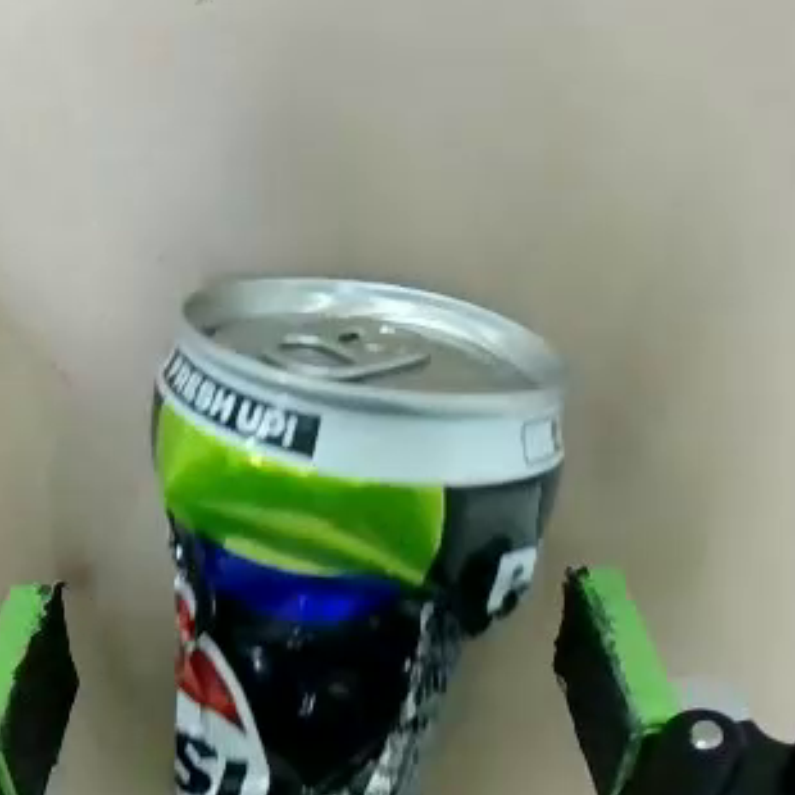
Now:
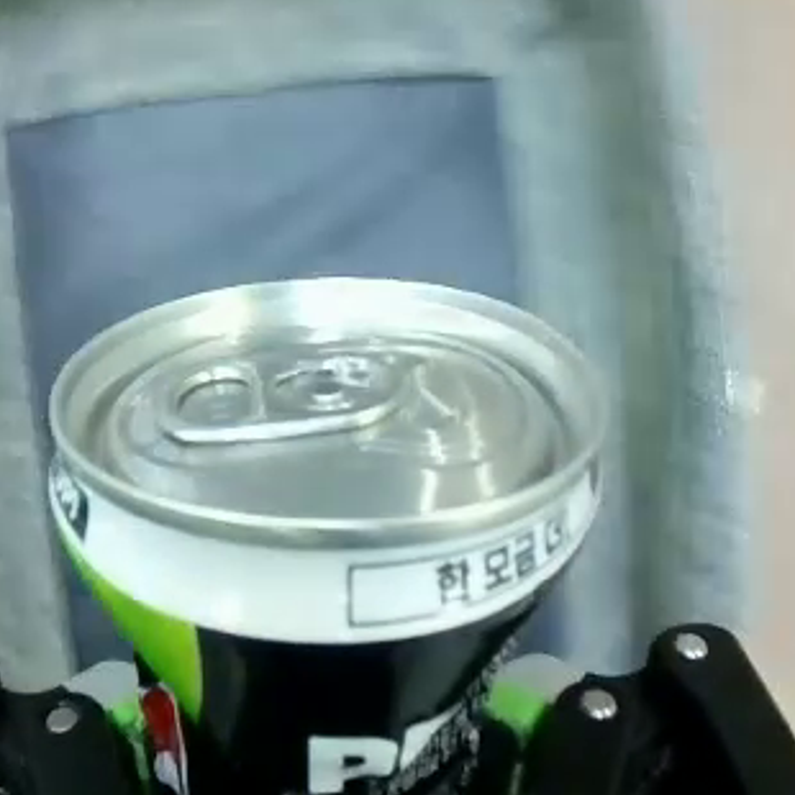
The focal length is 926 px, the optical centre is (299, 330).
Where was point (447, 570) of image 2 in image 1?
moved
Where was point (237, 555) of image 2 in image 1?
moved
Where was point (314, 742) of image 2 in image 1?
moved
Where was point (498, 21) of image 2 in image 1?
out of view
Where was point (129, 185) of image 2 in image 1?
out of view
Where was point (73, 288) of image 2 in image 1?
out of view
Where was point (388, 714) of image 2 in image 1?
on the gripper
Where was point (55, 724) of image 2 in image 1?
on the gripper
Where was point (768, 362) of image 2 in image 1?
out of view
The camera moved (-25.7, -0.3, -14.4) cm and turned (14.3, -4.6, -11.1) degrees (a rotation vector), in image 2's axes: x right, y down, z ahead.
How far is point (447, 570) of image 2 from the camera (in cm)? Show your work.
Match in image 1: it moved, so can't triangulate
Depth by eye ≈ 9.1 cm
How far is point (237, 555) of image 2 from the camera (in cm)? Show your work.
Match in image 1: it moved, so can't triangulate
Depth by eye ≈ 9.1 cm
